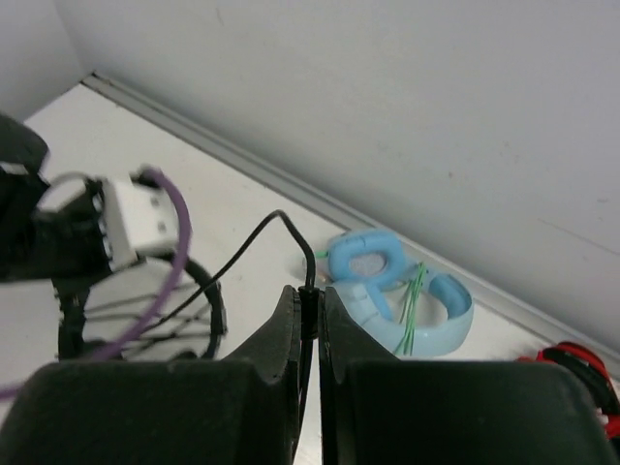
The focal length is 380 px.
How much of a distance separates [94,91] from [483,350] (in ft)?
2.632

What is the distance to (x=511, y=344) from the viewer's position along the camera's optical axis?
575 mm

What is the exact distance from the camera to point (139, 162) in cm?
63.7

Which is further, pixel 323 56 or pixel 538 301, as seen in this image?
pixel 538 301

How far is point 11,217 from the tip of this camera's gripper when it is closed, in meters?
0.204

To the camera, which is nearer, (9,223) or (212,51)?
(9,223)

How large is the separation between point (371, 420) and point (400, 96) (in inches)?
19.84

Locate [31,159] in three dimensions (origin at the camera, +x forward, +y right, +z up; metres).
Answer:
(0.219, -0.165, 0.044)

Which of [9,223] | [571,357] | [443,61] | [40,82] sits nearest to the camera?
[9,223]

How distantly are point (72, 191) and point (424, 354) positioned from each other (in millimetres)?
570

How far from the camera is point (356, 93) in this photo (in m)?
0.515

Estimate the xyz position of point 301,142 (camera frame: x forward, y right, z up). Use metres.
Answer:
(0.639, -0.022, 0.154)

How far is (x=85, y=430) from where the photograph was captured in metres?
0.031

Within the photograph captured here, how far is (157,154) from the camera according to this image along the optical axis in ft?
2.130

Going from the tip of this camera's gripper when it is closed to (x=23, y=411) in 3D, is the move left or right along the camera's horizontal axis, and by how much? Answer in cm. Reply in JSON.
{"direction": "left", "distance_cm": 2.2}

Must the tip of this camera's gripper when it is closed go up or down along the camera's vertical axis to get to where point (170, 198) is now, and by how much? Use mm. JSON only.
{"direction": "up", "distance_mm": 51}

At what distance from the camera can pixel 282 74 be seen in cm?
55.3

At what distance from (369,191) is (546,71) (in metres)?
0.312

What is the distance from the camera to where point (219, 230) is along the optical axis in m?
0.597

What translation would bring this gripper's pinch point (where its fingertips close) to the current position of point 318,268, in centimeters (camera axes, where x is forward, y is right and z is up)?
(39.8, 0.7, -2.5)

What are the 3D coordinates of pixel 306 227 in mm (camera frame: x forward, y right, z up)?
(622, -13, 13)

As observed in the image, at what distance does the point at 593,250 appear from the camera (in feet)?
1.672

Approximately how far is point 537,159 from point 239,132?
48.3 cm

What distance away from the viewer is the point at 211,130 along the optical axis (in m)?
0.728

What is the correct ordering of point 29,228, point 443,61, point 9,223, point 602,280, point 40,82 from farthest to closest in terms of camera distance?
point 40,82 → point 602,280 → point 443,61 → point 29,228 → point 9,223

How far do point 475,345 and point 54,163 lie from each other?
0.721m

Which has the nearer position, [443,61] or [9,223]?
[9,223]
